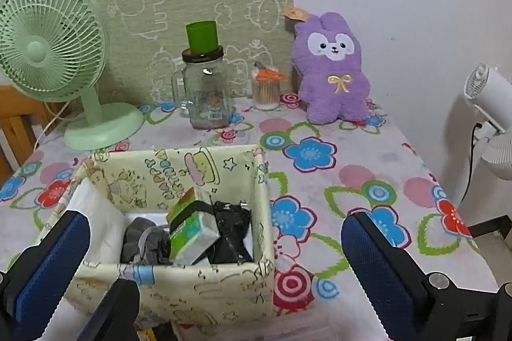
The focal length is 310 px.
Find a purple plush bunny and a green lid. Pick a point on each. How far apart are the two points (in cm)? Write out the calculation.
Purple plush bunny: pixel (327, 56), depth ≈ 51.1 cm
Green lid: pixel (201, 33), depth ≈ 48.5 cm
Offset across the image ≈ 22.1 cm
Depth offset = 51.1 − 48.5 = 2.6 cm
Straight-line distance = √(offset across the image² + depth offset²) = √(22.1² + 2.6²) = 22.3 cm
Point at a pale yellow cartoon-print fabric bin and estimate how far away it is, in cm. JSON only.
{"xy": [148, 180], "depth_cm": 33.4}
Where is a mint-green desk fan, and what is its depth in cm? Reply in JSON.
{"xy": [48, 31], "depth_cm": 39.3}
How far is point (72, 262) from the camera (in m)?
0.09
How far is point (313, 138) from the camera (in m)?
0.49
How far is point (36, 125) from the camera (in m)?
0.74
